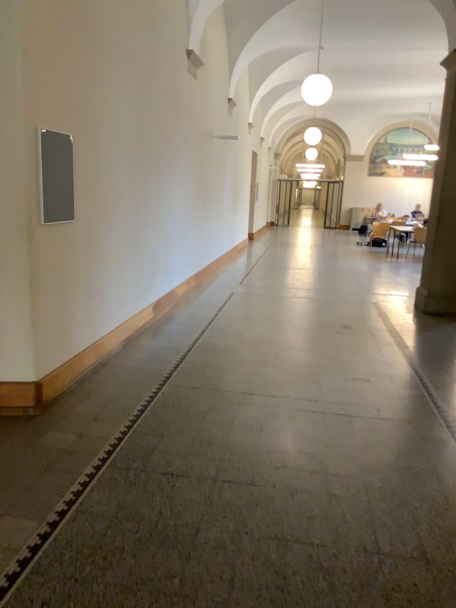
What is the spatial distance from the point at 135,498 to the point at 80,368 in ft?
5.50

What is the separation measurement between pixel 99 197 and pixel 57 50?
45.2 inches

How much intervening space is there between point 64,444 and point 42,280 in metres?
1.09

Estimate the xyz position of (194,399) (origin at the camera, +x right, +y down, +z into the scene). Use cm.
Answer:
(-24, 75, 370)

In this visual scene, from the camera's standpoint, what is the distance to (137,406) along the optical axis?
353 cm

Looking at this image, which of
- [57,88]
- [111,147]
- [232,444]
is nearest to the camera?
[232,444]

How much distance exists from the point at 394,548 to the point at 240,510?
713 mm

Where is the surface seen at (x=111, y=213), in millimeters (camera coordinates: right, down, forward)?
(-992, -718, 4328)

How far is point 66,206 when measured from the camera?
346 cm

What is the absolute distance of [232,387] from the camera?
3957 millimetres

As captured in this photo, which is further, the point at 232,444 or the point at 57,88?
the point at 57,88

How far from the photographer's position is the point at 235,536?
88.5 inches

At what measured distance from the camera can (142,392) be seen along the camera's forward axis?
3.78 m

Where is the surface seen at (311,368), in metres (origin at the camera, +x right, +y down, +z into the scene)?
(0.74, 0.62, 4.43)

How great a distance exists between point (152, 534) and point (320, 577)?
0.74m

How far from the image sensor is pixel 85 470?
8.87 ft

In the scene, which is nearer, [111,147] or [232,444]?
[232,444]

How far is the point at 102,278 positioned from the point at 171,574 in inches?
107

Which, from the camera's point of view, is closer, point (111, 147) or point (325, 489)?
point (325, 489)

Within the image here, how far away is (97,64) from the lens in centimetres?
387

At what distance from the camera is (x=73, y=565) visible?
6.66 feet

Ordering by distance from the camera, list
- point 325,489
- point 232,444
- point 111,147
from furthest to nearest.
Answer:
1. point 111,147
2. point 232,444
3. point 325,489

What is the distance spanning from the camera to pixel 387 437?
326cm
